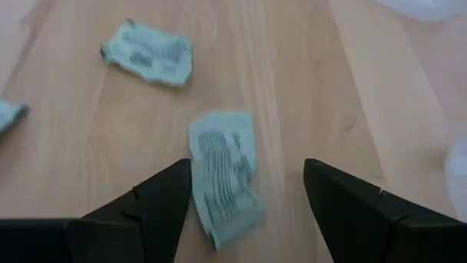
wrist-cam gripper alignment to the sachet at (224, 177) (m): left by 0.009 and down by 0.006
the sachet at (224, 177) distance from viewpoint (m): 0.113
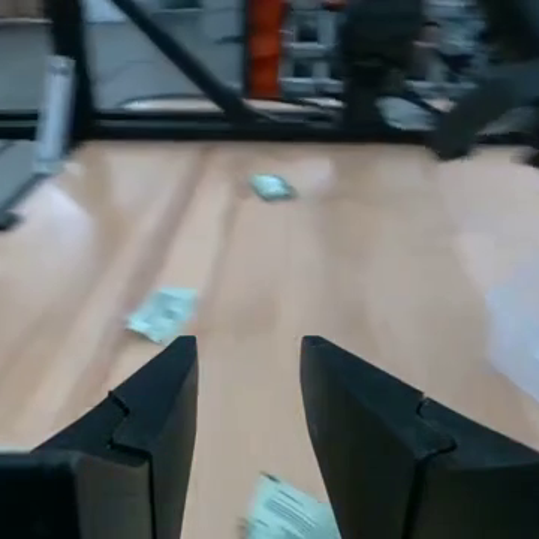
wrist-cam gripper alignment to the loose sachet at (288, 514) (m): right by 0.030 and down by 0.126
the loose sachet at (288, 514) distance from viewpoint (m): 0.221
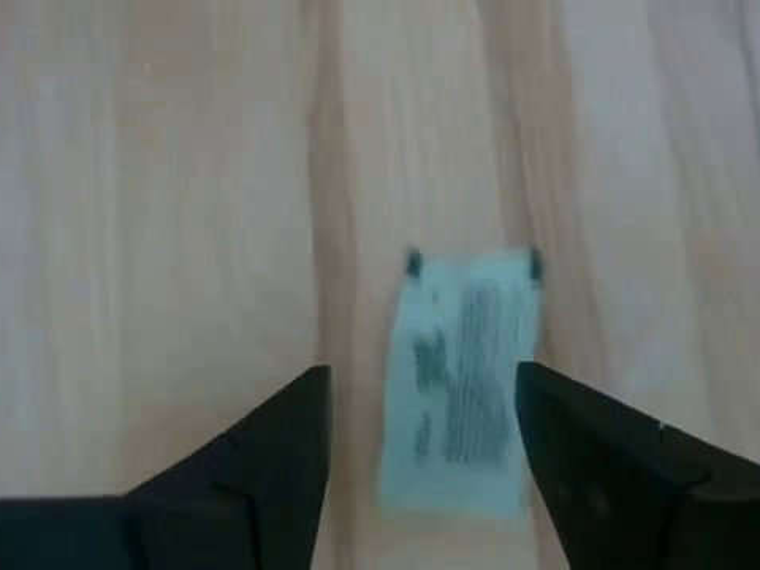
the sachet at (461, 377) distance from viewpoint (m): 0.118
